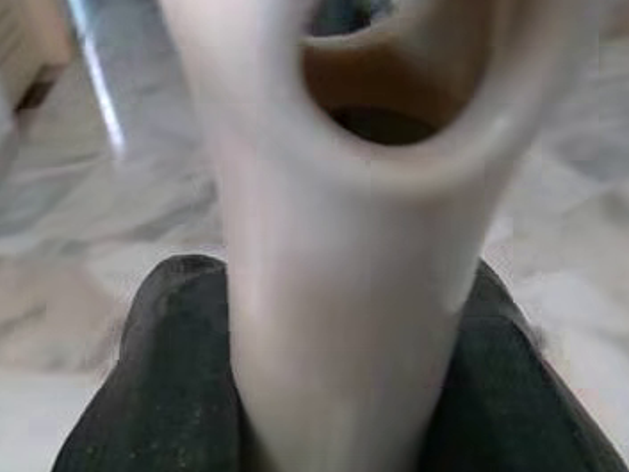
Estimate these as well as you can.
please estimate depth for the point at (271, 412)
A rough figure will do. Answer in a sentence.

The point at (271, 412) sits about 6 cm away.

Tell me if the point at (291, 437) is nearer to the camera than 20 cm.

Yes.

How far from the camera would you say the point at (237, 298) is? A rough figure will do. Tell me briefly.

Approximately 6 cm.

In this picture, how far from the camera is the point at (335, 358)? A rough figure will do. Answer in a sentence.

I'd say 6 cm.

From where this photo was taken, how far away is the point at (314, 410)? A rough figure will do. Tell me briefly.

6 cm from the camera.

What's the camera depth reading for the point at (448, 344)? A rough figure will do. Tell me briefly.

6 cm, roughly.

